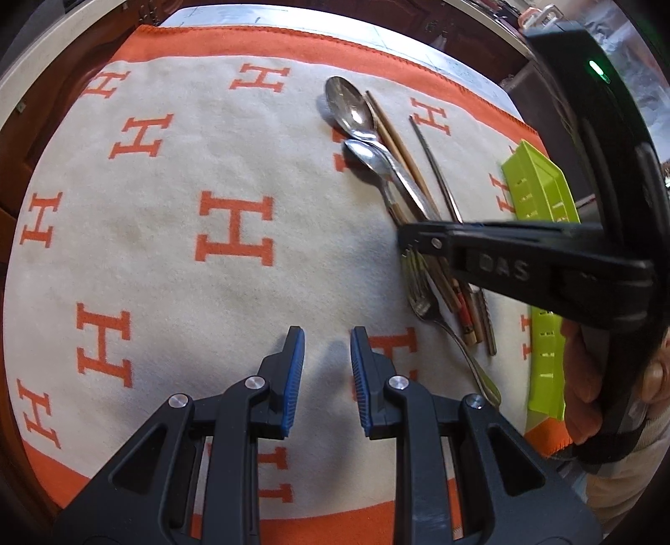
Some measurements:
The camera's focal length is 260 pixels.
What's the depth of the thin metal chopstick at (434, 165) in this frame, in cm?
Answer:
19.7 cm
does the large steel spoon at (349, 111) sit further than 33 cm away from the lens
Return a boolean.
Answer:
False
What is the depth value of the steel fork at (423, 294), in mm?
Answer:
157 mm
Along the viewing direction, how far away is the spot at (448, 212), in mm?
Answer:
188 mm
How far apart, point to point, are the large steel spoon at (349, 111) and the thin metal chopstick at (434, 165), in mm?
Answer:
84 mm
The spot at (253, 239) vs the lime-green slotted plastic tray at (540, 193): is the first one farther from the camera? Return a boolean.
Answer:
False
